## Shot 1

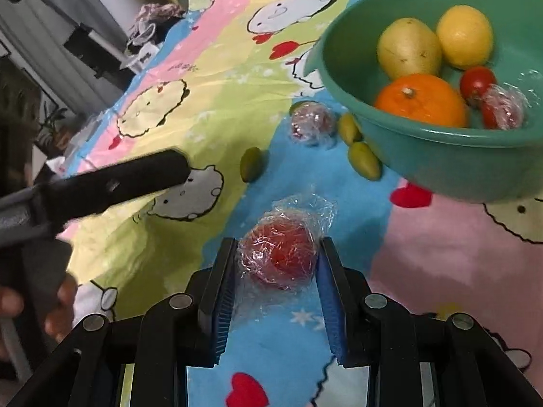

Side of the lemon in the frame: right.
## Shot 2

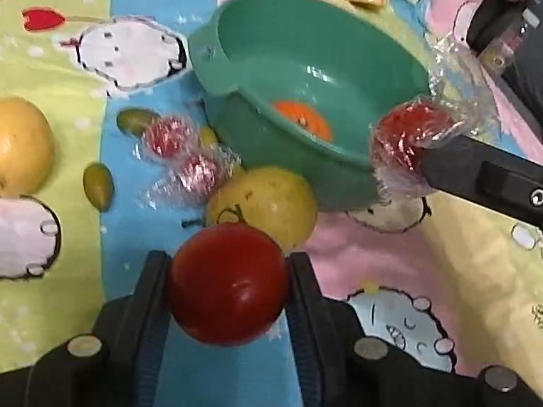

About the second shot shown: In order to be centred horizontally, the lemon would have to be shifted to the right.
